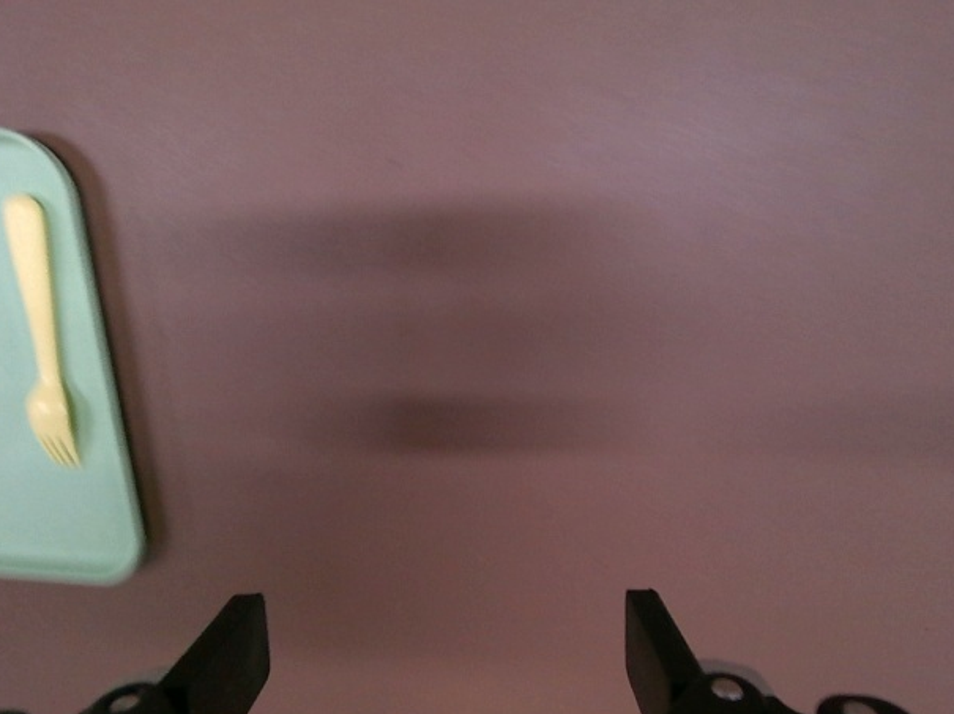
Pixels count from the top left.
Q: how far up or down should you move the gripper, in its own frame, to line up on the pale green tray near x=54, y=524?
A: 57 millimeters down.
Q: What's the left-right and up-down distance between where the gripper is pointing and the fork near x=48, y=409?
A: 247 millimeters left, 20 millimeters up.
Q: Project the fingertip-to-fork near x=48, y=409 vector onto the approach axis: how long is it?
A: ~199 millimeters.
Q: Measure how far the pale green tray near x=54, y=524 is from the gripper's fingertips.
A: ~348 millimeters.
